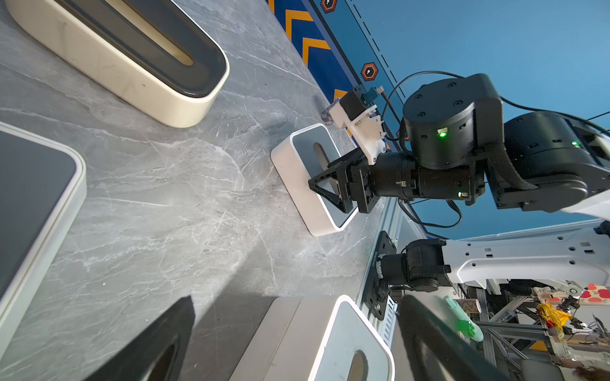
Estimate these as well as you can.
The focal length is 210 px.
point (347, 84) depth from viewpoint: 646 mm
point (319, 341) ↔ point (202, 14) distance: 514 mm
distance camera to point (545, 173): 191 mm
